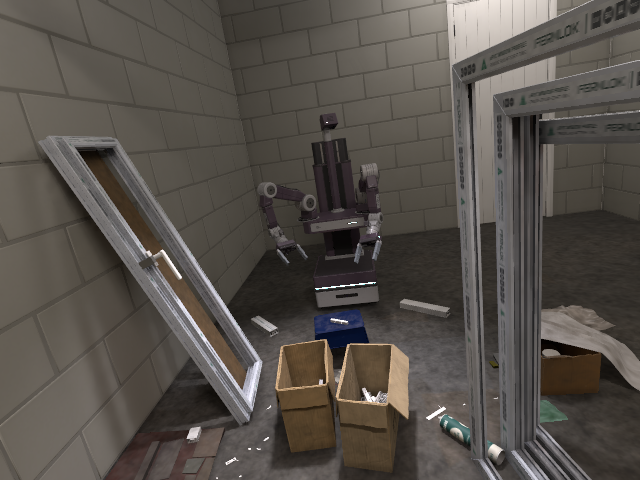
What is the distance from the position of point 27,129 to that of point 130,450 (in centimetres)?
121.8

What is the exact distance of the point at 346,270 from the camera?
2304 mm

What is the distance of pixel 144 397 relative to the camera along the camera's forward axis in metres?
1.61

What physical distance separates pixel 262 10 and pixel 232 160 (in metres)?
1.40

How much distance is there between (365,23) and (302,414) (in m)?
3.25

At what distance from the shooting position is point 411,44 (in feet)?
10.71

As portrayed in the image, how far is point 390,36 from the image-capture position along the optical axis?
3261 mm

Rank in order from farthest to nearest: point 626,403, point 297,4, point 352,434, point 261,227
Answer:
point 261,227 → point 297,4 → point 626,403 → point 352,434

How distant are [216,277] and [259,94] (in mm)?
1910

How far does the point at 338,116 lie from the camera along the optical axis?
348.4 cm

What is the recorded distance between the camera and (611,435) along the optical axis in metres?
1.19

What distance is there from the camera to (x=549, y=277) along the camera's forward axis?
232.5cm

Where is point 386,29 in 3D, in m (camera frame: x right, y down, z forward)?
(0.592, -1.874, 3.248)

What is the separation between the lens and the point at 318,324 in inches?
69.84

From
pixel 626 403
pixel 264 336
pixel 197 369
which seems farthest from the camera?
pixel 264 336

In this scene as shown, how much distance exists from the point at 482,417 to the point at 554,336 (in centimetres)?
52.5

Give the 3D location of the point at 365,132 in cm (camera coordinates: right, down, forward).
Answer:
(43.7, -103.3, 350.5)

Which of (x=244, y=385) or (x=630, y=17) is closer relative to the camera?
(x=630, y=17)

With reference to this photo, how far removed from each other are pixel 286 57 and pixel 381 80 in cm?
90.4

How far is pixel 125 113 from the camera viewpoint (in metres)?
1.73

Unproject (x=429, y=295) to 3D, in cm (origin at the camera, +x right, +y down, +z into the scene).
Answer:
(70.1, 35.5, 233.4)

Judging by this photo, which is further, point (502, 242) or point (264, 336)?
point (264, 336)

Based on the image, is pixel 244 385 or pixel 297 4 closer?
pixel 244 385
